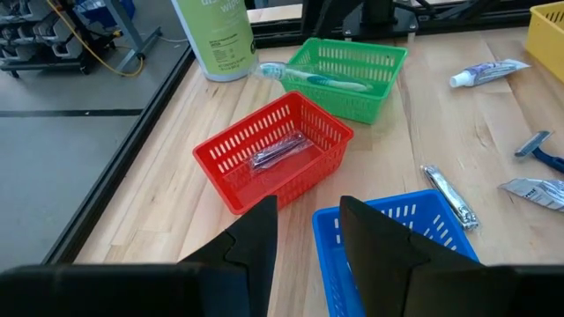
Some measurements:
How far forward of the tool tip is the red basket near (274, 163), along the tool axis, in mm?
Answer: 245 mm.
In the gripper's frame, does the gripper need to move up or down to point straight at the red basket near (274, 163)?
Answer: Down.
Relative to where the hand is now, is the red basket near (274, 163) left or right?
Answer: Left.
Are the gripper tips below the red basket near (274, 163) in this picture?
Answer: Yes.
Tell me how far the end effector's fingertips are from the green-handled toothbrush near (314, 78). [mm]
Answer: 318 mm.
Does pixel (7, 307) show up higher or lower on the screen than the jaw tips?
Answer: Lower.
